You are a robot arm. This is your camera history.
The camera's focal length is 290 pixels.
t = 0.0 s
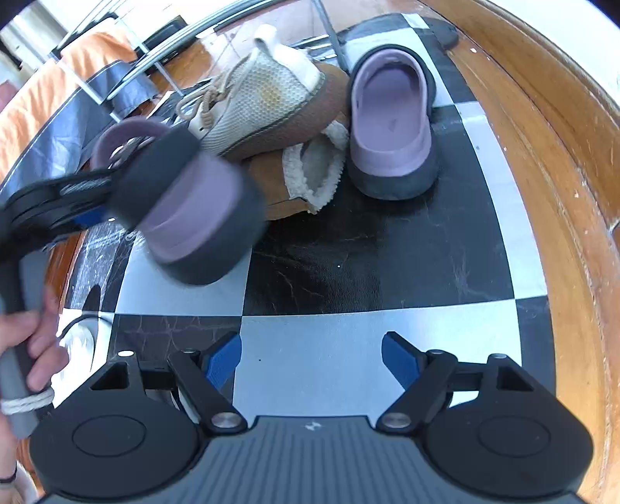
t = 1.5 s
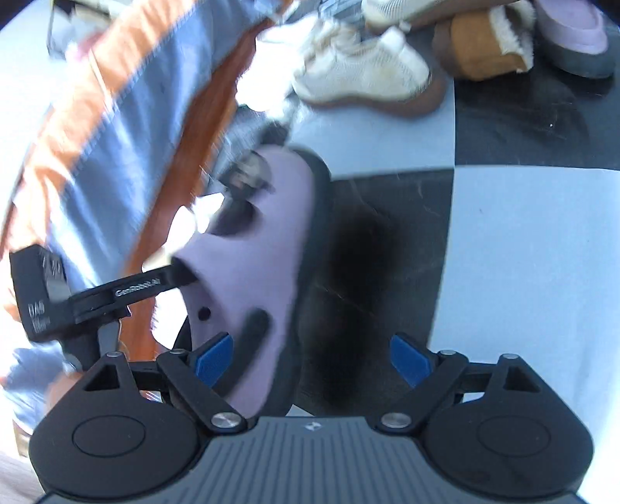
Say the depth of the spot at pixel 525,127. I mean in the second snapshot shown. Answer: 19.8 centimeters.
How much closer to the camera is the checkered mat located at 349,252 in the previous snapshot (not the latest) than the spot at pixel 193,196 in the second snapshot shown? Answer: 37.2 centimeters.
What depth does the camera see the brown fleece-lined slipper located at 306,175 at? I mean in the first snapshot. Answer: 27.1 centimeters.
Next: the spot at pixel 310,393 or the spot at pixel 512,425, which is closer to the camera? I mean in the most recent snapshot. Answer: The spot at pixel 512,425.
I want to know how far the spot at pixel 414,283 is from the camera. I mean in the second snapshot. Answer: 25.8 centimeters.
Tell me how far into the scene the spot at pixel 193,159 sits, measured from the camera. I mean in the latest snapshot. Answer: 65.3 centimeters.
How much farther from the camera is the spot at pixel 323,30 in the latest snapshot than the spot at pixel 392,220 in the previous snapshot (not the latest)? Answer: 6.6 centimeters.
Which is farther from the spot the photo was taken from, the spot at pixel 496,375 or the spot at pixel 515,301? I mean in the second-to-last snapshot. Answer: The spot at pixel 515,301.
